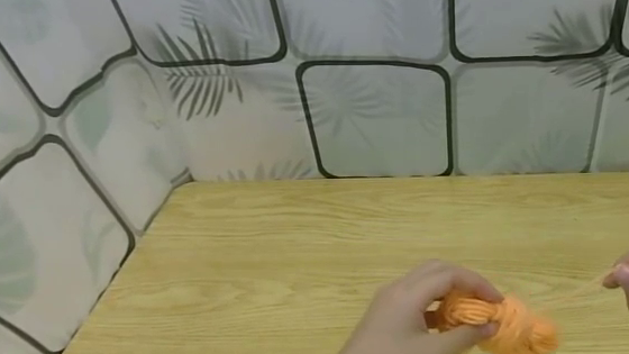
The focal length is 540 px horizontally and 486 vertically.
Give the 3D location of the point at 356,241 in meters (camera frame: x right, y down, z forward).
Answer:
(0.052, 0.088, 0.664)

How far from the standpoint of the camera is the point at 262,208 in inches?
30.18

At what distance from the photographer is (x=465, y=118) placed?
681mm

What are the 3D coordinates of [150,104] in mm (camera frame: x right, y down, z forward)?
(-203, -102, 789)

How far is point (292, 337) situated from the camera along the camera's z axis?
56.9cm

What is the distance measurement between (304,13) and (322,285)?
346 millimetres

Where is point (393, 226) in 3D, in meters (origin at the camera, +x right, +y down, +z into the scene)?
(0.098, 0.069, 0.675)

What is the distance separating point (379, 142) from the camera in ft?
2.43

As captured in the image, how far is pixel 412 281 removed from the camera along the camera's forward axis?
0.33 m

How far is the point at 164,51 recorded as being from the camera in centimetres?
70.6

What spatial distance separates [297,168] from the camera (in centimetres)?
79.6

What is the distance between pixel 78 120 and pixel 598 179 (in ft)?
2.07

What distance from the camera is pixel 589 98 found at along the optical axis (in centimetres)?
62.5

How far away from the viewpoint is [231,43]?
0.69 metres

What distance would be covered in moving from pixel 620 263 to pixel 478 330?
0.10 m
